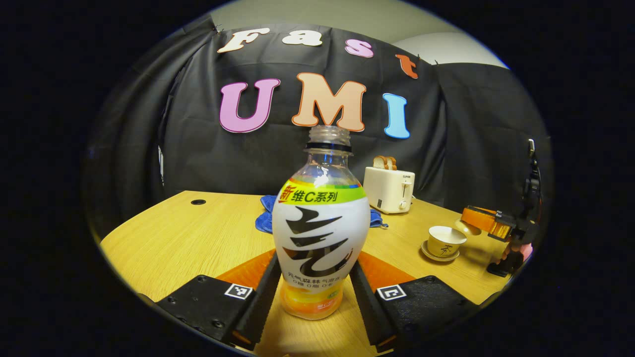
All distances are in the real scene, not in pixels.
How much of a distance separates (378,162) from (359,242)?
62.7 cm

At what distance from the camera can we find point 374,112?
768 mm

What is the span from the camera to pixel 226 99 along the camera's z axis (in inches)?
23.23

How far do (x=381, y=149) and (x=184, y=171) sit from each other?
1.029 meters

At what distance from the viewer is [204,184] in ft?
2.037

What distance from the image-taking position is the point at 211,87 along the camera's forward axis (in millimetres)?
543

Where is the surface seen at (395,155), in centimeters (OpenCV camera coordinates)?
(43.9, -16.9, 83.0)

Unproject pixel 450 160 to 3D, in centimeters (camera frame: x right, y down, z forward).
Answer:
(96.3, -17.4, 86.4)

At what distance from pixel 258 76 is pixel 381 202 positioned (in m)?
0.879

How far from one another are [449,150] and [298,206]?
127.4 centimetres

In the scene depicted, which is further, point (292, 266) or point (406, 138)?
point (406, 138)

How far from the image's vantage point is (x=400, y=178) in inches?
20.04

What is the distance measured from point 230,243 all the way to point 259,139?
54.7cm

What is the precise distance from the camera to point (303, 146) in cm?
71.0

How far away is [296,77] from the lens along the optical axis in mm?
617

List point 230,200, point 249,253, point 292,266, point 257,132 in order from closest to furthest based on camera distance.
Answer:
point 292,266
point 249,253
point 230,200
point 257,132

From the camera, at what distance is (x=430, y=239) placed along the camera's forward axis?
24.0 cm

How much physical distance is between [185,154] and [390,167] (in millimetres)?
917

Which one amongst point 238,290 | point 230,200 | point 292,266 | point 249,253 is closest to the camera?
point 238,290

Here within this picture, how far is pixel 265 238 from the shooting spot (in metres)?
0.309

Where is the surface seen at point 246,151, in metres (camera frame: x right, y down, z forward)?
(-0.329, -0.155, 0.664)

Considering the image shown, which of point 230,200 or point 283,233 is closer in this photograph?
point 283,233
